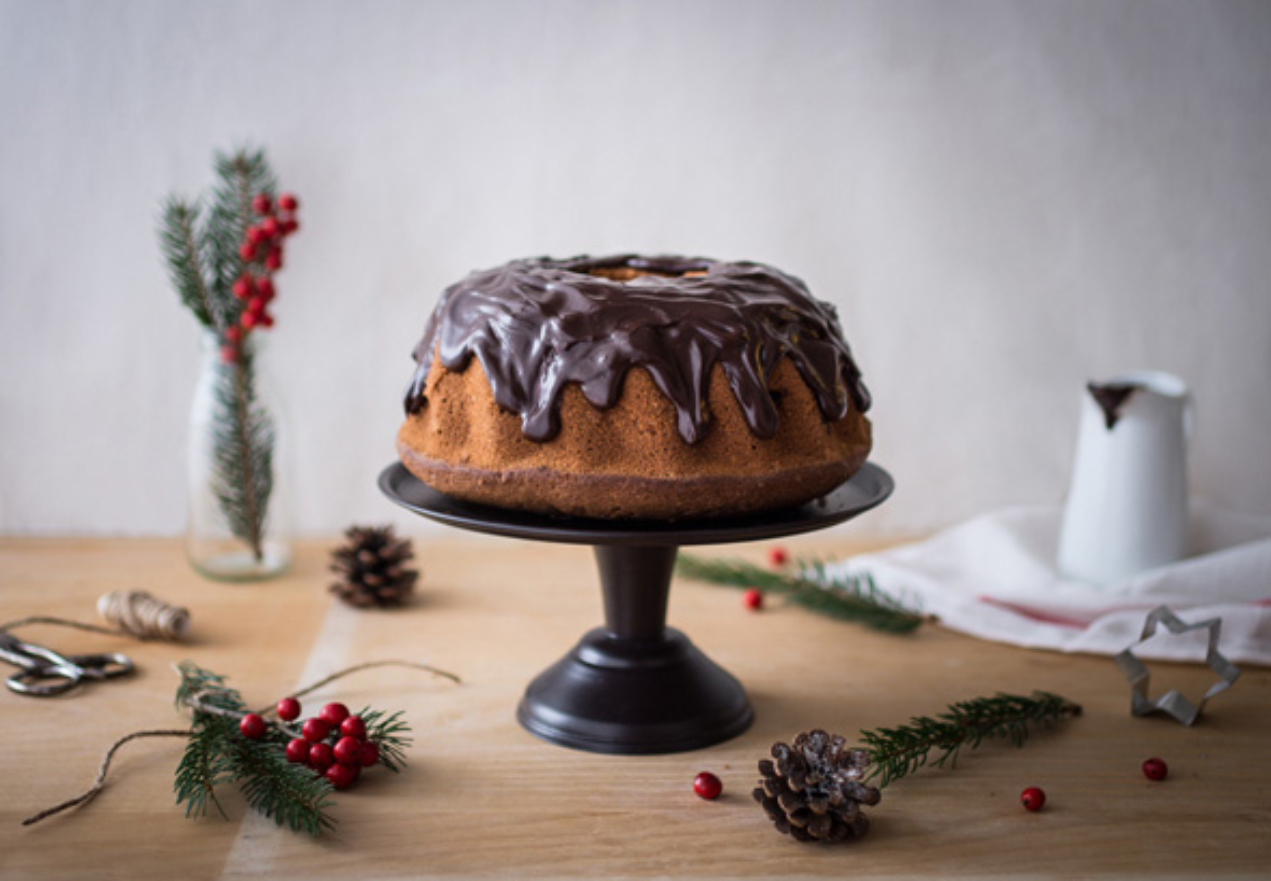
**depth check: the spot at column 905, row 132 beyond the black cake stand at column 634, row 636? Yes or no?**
Yes.

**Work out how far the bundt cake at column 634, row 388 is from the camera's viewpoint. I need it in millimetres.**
Estimated at 938 mm.

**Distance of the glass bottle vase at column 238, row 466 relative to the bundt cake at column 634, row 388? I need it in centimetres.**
Around 40.0 cm.

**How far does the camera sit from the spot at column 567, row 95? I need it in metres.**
It's 1.324 m away.

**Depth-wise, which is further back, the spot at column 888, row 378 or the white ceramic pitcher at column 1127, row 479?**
The spot at column 888, row 378 is more distant.

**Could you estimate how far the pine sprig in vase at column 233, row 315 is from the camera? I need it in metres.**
1.238 m from the camera.

